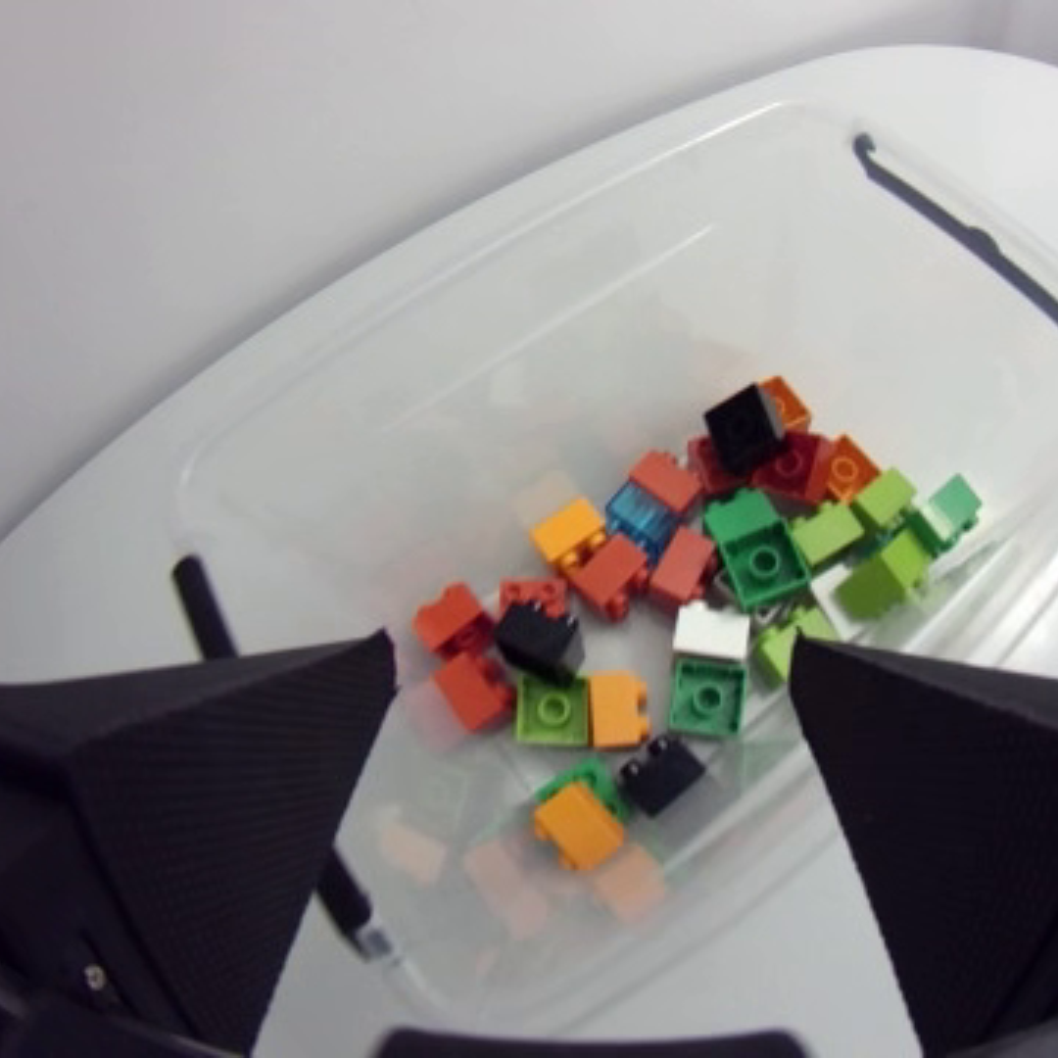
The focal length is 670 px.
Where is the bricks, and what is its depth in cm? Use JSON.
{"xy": [706, 559], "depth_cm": 29.4}
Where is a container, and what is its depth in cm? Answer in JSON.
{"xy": [415, 386], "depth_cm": 21.7}
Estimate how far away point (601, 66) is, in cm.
45.5
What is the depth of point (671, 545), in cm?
29.8
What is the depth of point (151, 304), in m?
0.379
